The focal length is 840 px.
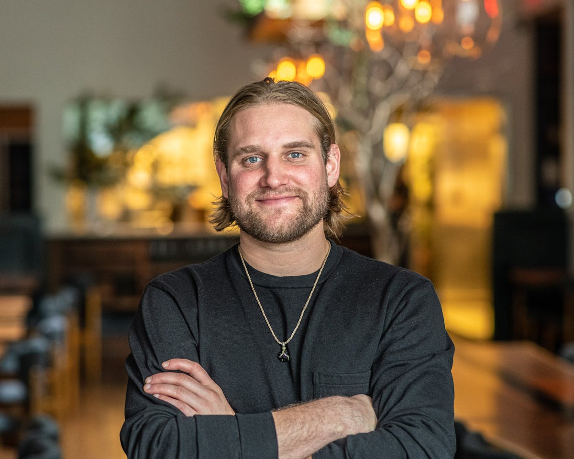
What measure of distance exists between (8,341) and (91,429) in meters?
0.88

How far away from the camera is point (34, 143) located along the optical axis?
1130 centimetres

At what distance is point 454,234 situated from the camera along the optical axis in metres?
11.2

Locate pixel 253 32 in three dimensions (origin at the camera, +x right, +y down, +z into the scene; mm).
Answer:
(-274, -1621, 6879)

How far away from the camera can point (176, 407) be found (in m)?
1.60

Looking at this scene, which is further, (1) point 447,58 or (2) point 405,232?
(2) point 405,232

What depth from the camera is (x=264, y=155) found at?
5.65 feet

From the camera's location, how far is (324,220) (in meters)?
2.02

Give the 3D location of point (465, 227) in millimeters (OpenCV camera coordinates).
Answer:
(2346, -28, 11000)

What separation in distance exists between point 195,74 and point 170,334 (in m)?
9.44

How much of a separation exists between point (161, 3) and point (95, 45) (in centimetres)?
102

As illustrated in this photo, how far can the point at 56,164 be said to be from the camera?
10.7 meters

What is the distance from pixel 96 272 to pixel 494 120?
510cm

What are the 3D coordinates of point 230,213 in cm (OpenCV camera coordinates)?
(-13, -4, 197)

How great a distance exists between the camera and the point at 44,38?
10758 millimetres

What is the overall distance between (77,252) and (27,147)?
547cm

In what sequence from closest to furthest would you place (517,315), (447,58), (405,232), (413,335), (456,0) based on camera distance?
(413,335), (456,0), (447,58), (405,232), (517,315)

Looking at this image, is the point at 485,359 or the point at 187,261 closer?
the point at 485,359

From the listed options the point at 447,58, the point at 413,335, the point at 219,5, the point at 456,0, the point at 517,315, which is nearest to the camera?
the point at 413,335

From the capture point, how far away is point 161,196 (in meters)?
10.8

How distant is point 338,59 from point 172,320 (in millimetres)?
9203

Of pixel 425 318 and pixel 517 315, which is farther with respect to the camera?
pixel 517 315

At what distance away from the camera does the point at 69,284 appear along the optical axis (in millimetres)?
7656
